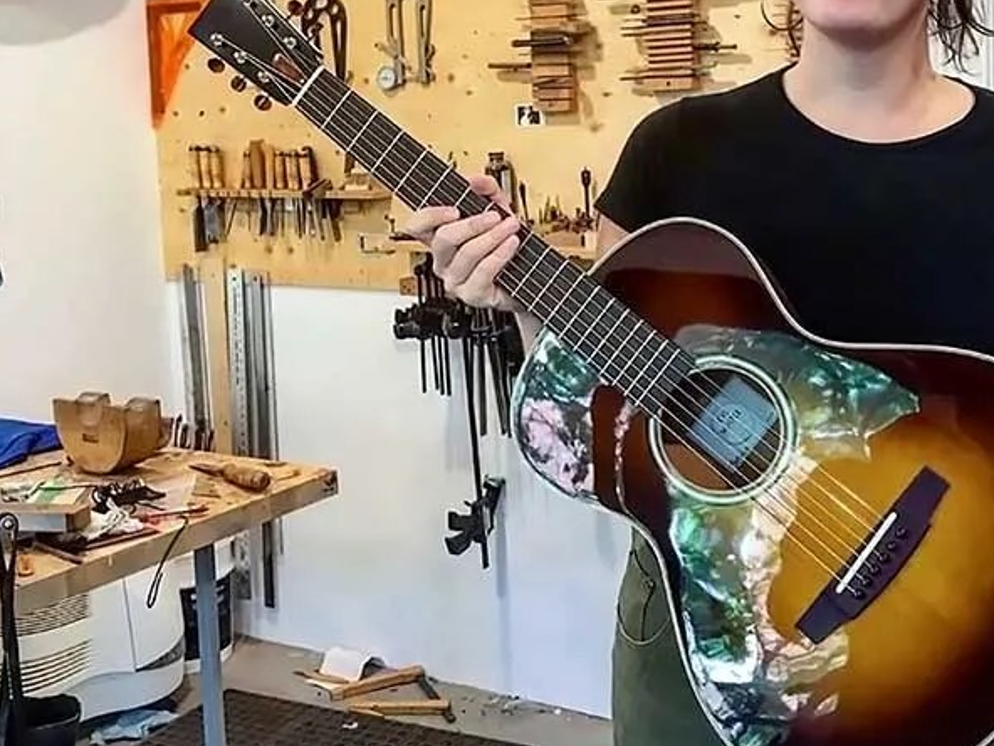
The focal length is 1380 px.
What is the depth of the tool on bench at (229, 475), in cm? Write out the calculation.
Edges: (194, 461), (267, 489)
True span across the line of sight ≈ 13.1 cm
Span in pixels = √((267 - 194)² + (489 - 461)²) = 78 px
Distance from the camera = focal length · true span / span in pixels = 1380 · 13.1 / 78 = 231.8 cm
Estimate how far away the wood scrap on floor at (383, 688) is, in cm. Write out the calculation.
Edges: (304, 681), (443, 694)
True span across the line of sight ≈ 32.5 cm
Span in pixels = √((443 - 304)² + (694 - 681)²) = 140 px
Distance from the camera = focal length · true span / span in pixels = 1380 · 32.5 / 140 = 320.4 cm
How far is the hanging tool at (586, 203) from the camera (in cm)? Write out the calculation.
Edges: (585, 167), (587, 231)
True span across the line of sight ≈ 13.5 cm
Span in pixels = √((587 - 585)² + (231 - 167)²) = 64 px
Distance from the camera = focal length · true span / span in pixels = 1380 · 13.5 / 64 = 291.1 cm
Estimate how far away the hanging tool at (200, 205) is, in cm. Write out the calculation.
Edges: (198, 145), (201, 252)
True span across the line of sight ≈ 26.8 cm
Span in pixels = √((201 - 198)² + (252 - 145)²) = 107 px
Distance from the camera = focal length · true span / span in pixels = 1380 · 26.8 / 107 = 345.6 cm
